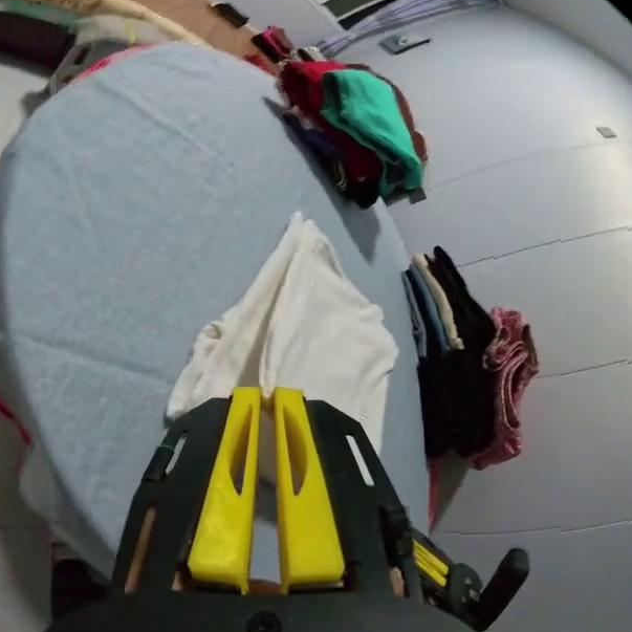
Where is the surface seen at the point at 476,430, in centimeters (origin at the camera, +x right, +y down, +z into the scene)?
(43.4, 26.9, 69.0)

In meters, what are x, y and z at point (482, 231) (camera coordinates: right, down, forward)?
(0.761, -0.420, 1.272)

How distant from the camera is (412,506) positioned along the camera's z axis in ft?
1.776

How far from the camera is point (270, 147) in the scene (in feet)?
1.486

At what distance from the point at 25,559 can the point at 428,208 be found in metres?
2.076

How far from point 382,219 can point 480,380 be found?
580 mm

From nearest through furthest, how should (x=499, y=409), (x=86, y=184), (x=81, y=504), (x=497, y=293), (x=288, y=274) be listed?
(x=81, y=504) → (x=86, y=184) → (x=288, y=274) → (x=499, y=409) → (x=497, y=293)

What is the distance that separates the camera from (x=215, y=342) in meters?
0.212

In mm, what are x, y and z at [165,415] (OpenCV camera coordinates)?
(-97, 61, 166)

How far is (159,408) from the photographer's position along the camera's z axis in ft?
0.540

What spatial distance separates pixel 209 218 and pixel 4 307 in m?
0.196

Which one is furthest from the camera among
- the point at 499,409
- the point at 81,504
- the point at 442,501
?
the point at 442,501

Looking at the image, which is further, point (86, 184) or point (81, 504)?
point (86, 184)

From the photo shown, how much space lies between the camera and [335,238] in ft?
1.767

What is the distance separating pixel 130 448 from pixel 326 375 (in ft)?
0.790

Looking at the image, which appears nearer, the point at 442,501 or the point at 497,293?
the point at 442,501

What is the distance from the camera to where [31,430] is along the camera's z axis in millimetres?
97

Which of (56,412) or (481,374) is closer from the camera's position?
(56,412)

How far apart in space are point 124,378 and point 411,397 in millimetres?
656

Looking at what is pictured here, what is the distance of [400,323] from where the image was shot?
0.766 meters

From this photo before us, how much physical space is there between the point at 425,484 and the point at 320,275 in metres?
0.606

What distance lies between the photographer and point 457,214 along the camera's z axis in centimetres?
137.8

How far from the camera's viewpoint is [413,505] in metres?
0.548
